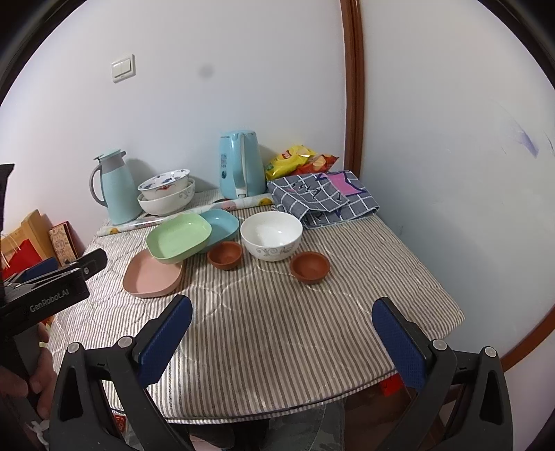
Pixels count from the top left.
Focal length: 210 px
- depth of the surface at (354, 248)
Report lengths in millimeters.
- Maybe 455 millimeters.
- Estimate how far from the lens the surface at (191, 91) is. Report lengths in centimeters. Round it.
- Estimated at 54 centimeters.
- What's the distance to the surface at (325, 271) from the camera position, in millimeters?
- Depth: 374 millimeters.
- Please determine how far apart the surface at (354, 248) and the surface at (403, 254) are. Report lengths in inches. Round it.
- roughly 5 inches
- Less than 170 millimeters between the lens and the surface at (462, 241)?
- no
